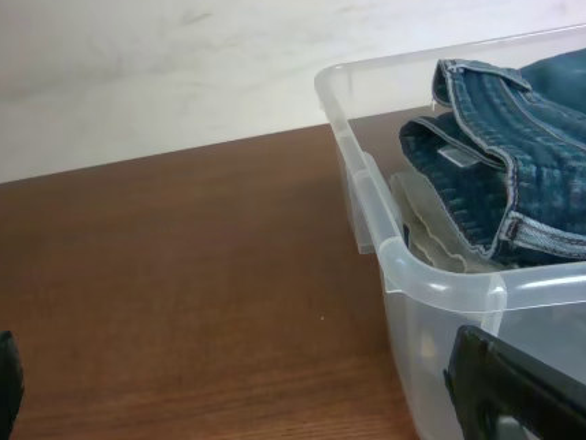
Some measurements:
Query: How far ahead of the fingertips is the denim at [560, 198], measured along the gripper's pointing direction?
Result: 9.7 centimeters
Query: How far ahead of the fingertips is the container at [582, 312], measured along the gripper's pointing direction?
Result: 5.1 centimeters
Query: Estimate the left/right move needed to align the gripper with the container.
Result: right 12.2 centimeters
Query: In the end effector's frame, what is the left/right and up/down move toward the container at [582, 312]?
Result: right 12.2 centimeters and down 3.3 centimeters
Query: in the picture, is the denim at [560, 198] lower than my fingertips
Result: no
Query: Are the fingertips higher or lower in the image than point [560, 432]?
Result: higher
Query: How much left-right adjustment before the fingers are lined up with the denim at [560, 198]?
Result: right 13.8 centimeters
